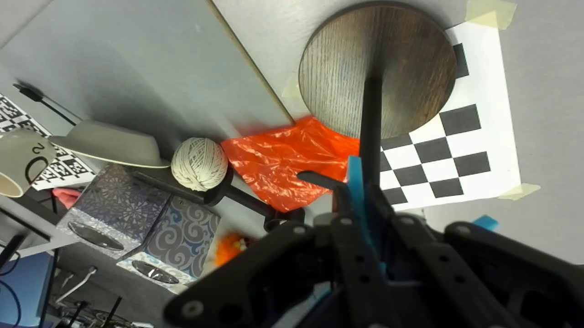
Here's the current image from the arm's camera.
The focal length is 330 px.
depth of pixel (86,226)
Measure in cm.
About 52 centimeters.
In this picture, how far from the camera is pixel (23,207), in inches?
Roughly 33 inches from the viewpoint.
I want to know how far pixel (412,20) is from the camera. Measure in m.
Maybe 0.31 meters.
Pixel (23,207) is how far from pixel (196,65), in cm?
I get 75 centimeters.
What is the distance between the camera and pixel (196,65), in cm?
It's about 42 centimeters away.
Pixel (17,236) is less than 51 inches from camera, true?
Yes.
